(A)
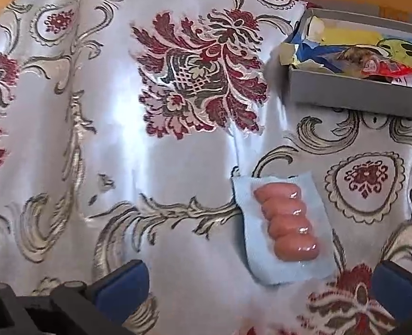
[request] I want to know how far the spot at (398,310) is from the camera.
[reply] 100 mm from the camera.
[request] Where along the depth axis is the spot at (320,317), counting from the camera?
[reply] About 195 mm.
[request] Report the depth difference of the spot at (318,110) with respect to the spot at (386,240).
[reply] It's 125 mm farther away.
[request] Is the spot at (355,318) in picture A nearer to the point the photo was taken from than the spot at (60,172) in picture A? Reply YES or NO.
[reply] YES
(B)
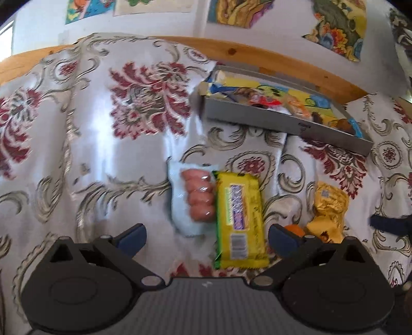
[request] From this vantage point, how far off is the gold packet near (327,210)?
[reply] It's about 224 mm away.
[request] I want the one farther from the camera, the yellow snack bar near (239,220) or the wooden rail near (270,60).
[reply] The wooden rail, by depth.
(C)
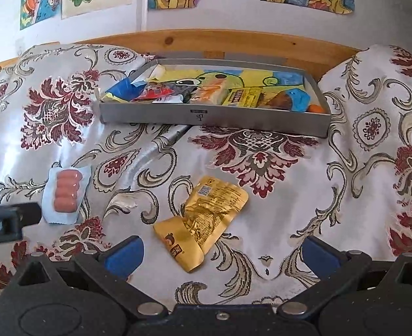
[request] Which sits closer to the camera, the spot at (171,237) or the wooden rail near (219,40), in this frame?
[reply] Closer: the spot at (171,237)
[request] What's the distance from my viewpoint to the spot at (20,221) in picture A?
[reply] Its depth is about 220 mm.
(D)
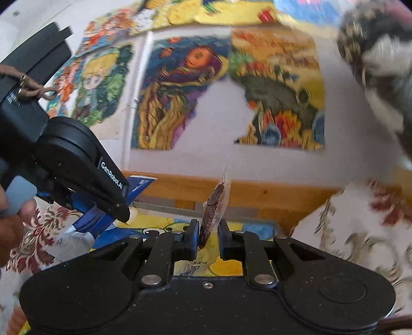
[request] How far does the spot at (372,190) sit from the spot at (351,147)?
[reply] Around 232 mm, point to point.
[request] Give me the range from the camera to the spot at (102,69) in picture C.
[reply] It's 431 mm away.
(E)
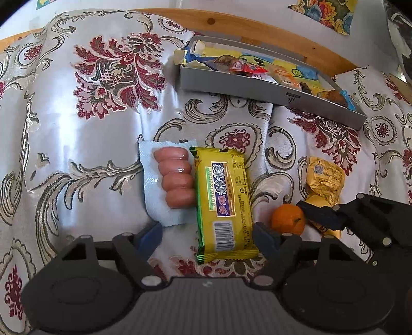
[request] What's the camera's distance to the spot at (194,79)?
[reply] Roughly 244 mm from the viewpoint.
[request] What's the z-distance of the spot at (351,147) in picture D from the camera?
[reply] Looks like 419 mm.
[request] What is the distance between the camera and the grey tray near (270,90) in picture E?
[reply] Estimated at 248 mm.
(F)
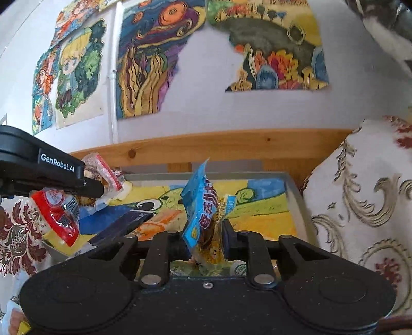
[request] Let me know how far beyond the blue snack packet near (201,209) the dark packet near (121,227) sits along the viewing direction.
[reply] Just about 140 mm.
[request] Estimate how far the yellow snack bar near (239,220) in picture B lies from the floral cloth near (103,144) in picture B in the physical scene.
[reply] roughly 172 mm
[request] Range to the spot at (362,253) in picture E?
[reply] The spot at (362,253) in picture E sits about 157 mm away.
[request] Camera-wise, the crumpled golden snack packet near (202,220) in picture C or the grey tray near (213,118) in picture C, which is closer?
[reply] Closer: the crumpled golden snack packet
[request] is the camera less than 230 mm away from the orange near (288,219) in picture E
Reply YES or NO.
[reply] YES
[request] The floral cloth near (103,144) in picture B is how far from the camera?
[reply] Somewhere near 191 mm.
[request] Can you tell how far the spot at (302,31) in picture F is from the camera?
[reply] The depth is 313 mm.
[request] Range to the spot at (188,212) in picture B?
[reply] 198 mm or so.
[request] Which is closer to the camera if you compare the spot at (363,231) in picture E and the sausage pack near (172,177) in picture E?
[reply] The spot at (363,231) in picture E sits closer.
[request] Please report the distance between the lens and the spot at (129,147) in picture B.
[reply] About 221 mm from the camera.
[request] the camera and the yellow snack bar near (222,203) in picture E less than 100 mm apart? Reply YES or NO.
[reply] NO
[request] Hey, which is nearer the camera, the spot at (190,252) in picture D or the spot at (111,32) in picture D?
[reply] The spot at (190,252) in picture D, by the look of it.
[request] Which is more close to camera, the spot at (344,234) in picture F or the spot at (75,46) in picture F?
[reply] The spot at (344,234) in picture F is closer.
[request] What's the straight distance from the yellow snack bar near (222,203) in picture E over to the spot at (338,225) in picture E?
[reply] approx 108 mm
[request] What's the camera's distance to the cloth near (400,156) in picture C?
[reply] Its depth is about 216 mm.
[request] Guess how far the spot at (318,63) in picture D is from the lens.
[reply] Approximately 420 mm.
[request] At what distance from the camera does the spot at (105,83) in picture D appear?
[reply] Around 546 mm.
